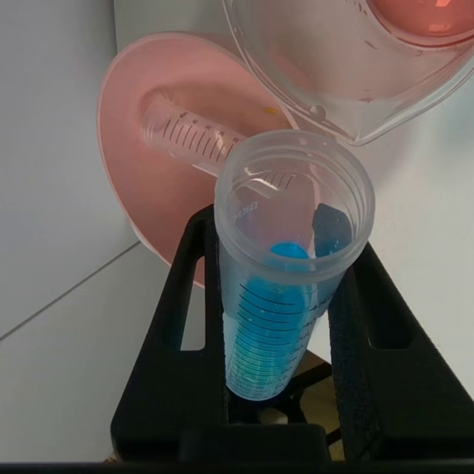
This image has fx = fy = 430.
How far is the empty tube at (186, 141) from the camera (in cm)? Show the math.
True span ≈ 2.8 cm
Edges: (178, 158), (199, 116)
Span in the image = √((199 − 178)² + (158 − 116)²) = 47 px
Depth = focal length × true span / span in the image = 430 × 2.8 / 47 = 25.6 cm
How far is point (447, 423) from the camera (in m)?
0.065
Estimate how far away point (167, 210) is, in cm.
29.1
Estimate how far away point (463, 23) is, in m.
0.184
